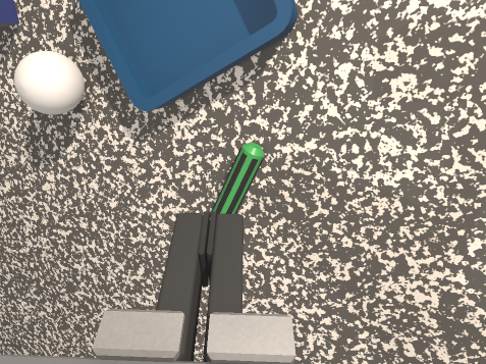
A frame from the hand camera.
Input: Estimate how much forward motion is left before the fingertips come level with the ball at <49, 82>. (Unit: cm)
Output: 10.9 cm
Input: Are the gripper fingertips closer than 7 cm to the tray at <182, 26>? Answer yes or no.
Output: no
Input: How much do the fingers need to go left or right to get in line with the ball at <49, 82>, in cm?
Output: 10.5 cm left
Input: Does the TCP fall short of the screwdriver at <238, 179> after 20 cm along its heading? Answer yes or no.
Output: no
